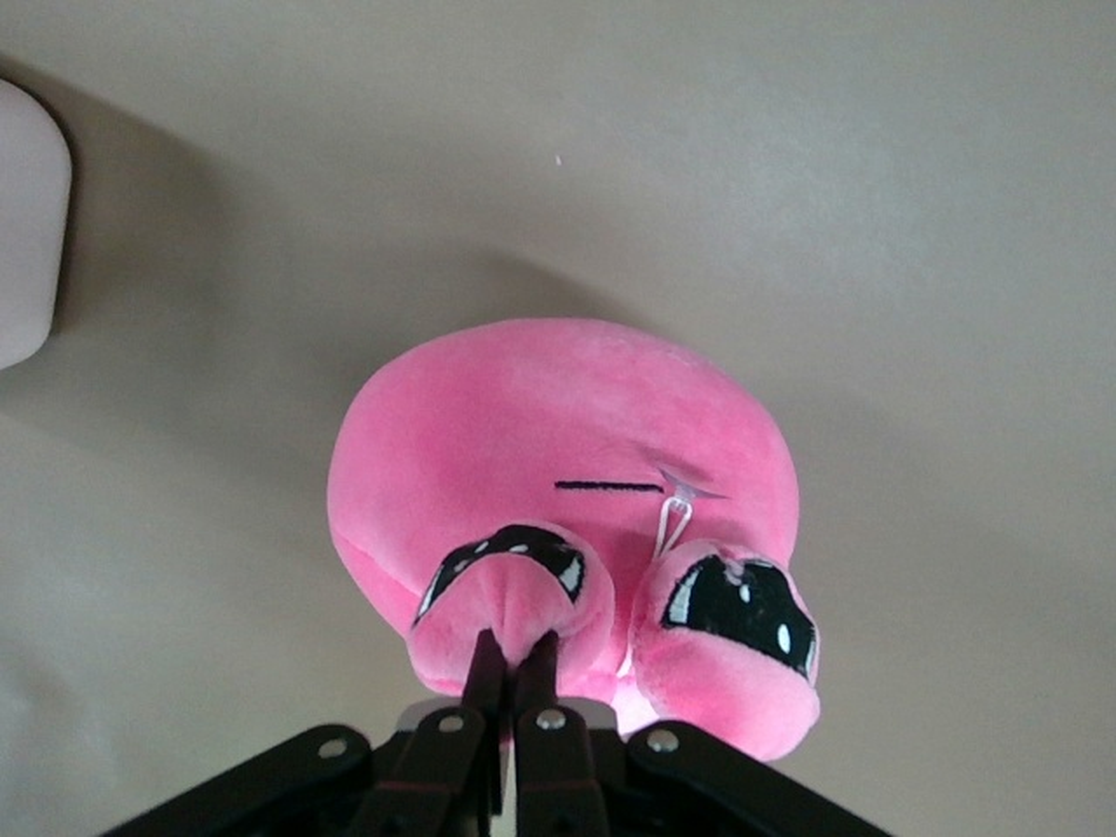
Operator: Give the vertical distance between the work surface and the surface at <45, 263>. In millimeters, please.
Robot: 29
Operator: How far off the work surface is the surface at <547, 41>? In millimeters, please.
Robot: 0
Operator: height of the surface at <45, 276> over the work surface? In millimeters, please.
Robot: 28
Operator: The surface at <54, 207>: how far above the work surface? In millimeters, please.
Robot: 27
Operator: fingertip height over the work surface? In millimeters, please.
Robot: 311
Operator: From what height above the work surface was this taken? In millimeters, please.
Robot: 444
